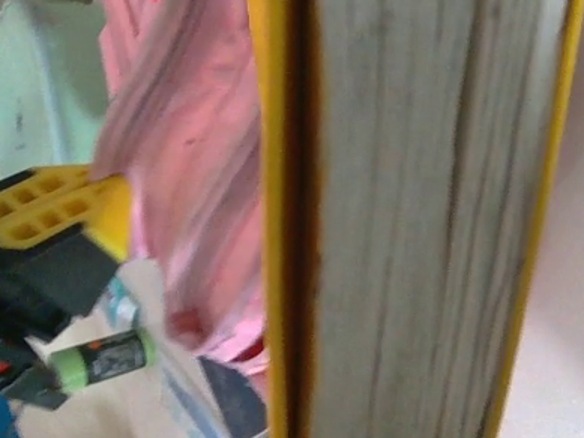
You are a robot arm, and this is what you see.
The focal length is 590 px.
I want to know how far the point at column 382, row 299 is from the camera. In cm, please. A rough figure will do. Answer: About 5 centimeters
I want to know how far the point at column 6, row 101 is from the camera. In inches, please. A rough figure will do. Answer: About 28 inches
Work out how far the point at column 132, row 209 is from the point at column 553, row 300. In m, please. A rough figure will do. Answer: About 0.21 meters
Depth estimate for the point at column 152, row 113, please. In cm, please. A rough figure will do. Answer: About 27 centimeters
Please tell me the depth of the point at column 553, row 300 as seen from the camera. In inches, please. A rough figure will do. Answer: About 11 inches
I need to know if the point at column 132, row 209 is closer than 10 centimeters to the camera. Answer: No
